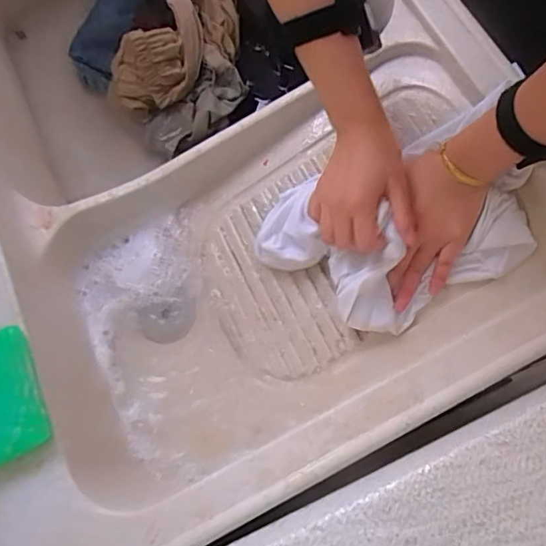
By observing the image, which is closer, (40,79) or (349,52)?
(349,52)

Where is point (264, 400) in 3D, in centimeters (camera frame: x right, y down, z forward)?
(-0.5, 13.2, 54.2)

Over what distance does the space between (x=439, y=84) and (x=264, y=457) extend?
0.407m

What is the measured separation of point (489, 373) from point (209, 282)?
322 millimetres

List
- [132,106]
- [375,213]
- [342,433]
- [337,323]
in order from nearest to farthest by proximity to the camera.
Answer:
1. [342,433]
2. [375,213]
3. [337,323]
4. [132,106]

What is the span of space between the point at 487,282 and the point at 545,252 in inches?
2.34

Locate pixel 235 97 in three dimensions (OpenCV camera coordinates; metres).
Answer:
(-0.045, -0.233, 0.679)

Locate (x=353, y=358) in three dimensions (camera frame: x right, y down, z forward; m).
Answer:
(0.084, 0.085, 0.507)

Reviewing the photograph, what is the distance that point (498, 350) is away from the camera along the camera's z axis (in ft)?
1.309

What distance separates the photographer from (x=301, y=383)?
52.8 centimetres

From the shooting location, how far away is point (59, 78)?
2.664ft

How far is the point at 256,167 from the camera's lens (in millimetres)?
597

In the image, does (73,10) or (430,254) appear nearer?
(430,254)

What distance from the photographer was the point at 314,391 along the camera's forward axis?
520 mm

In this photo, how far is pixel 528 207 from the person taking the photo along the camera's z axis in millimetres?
450

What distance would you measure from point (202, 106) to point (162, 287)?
248 mm

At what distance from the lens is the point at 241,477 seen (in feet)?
1.362

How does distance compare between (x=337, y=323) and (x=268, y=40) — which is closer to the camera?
(x=337, y=323)

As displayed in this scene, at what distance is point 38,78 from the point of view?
80.1cm

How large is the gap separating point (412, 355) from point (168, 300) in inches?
10.91

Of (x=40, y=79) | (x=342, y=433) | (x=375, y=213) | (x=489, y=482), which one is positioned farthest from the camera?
(x=40, y=79)

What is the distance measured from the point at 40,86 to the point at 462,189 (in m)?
0.648

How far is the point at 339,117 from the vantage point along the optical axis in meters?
0.460
